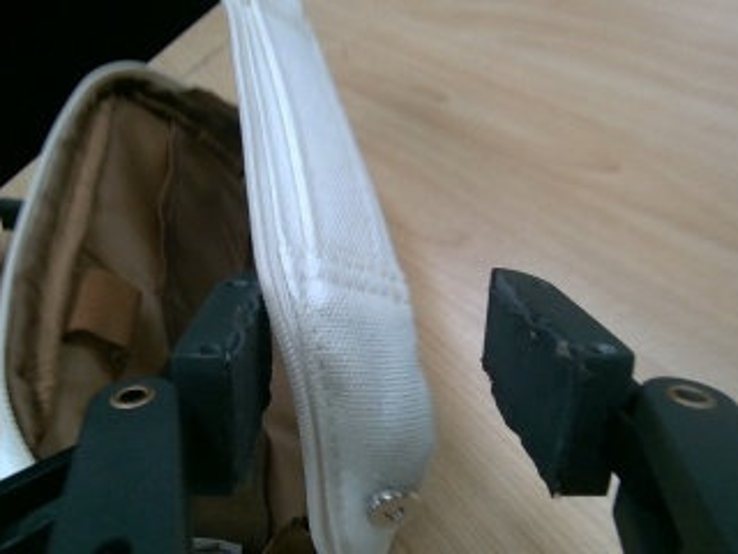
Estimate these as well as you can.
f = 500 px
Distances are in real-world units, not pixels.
What distance separates pixel <430, 51> from pixel <469, 264>?
6.0 inches
Give me the range from the camera to pixel <416, 488>.
3.8 inches
Checking: how far is pixel <469, 264> from my camera right now?
8.2 inches
Looking from the camera, how much further away is pixel <397, 118> than pixel <363, 257>?
6.6 inches
Measure the straight-line distance from pixel <363, 257> to pixel <287, 504>.
4.6 inches
Pixel <409, 211> is less than 6 inches from camera, true?
No
